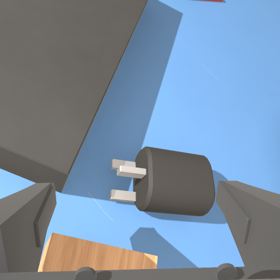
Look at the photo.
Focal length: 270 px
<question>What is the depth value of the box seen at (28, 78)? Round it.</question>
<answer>16 centimeters</answer>
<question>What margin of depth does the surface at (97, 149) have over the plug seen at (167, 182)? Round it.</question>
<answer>3 centimeters</answer>
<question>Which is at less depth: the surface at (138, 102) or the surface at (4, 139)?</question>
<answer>the surface at (4, 139)</answer>
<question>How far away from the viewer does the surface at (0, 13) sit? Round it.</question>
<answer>17 centimeters</answer>
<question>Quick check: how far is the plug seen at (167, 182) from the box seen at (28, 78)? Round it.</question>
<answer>11 centimeters</answer>
